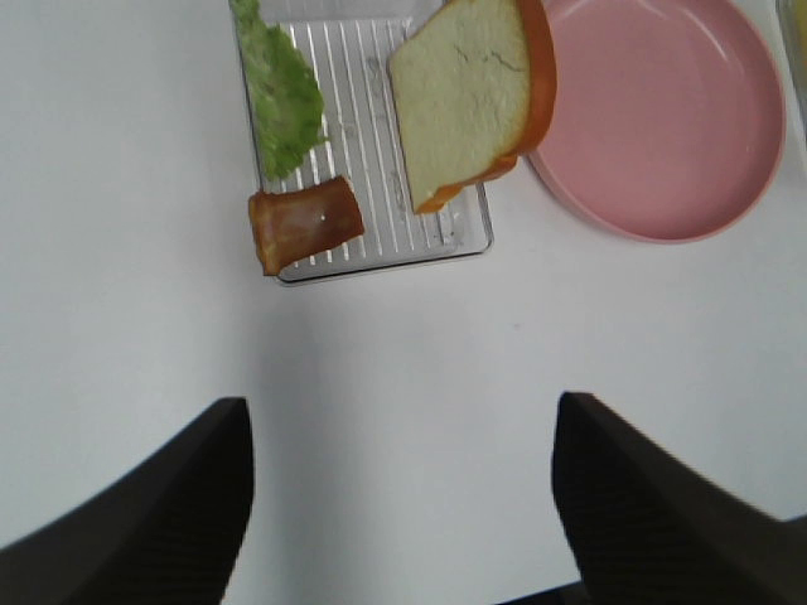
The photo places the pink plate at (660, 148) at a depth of eighteen inches.
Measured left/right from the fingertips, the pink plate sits eight inches right.
